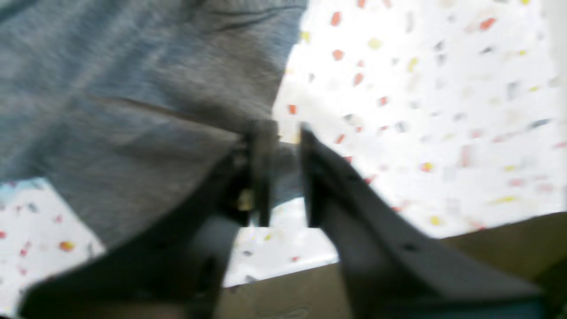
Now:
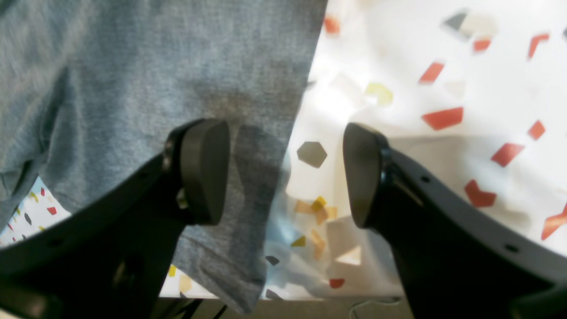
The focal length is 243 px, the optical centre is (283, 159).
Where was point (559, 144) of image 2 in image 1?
[387, 179]
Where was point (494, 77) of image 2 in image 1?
[363, 150]
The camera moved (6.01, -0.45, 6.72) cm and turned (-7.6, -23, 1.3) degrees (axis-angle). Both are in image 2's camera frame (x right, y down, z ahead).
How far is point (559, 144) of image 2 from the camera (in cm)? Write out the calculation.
Same point in image 1: (387, 179)
Lens distortion: too large to triangulate
Estimated depth ~ 8.4 cm
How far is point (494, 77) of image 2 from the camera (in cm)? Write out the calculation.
Same point in image 1: (363, 150)
Lens distortion: small
Without the rotation = (363, 150) rotated by (7.6, 23, -1.3) degrees = (498, 106)
Shift in y = 106 - 77 = 29 px
Pixels from centre = 106 - 159 = -53 px
Depth = (focal length * move down - pixels from centre * move ahead) / shift = (243 * (-0.45) - (-53) * 6.72) / 29 = (-109.35 - (-356.16)) / 29 = 246.81 / 29 = 8.5 cm
